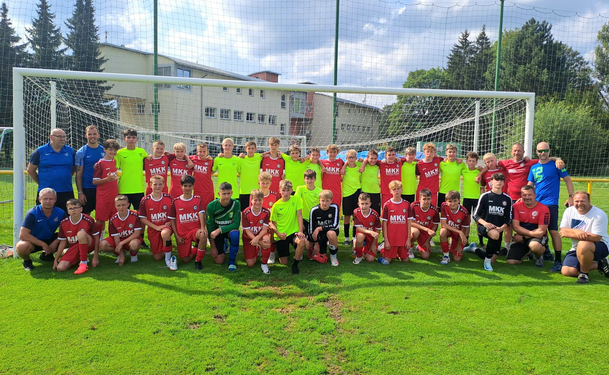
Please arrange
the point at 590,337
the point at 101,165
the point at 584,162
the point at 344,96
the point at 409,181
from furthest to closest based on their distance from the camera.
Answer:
the point at 584,162
the point at 344,96
the point at 409,181
the point at 101,165
the point at 590,337

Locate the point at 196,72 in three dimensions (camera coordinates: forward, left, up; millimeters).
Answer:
(8422, 2563, 2714)

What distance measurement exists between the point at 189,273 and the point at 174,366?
1.95 m

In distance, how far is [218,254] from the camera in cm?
472

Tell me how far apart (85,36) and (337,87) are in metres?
11.0

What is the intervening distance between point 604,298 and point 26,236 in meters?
6.57

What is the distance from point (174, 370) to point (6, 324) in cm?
176

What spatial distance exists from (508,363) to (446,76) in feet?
49.6

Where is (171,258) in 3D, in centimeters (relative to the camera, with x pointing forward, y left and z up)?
(457, 171, -91)

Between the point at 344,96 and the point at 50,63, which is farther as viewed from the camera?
the point at 50,63

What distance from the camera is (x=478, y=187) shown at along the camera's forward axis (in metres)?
5.53

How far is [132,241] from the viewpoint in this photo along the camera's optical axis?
4625 mm

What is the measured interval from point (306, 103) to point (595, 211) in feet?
16.1

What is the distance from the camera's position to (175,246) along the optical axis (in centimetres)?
545

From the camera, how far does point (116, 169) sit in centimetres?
496

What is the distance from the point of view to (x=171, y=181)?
17.9ft

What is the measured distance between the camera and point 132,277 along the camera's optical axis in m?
4.14

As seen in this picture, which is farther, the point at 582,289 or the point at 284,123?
the point at 284,123

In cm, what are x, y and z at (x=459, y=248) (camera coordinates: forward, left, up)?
(497, -217, -85)

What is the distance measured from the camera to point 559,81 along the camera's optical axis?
18.7m

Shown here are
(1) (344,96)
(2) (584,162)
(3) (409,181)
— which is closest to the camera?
(3) (409,181)

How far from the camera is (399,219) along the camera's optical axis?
4.91m

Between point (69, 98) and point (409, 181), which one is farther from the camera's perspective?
point (69, 98)
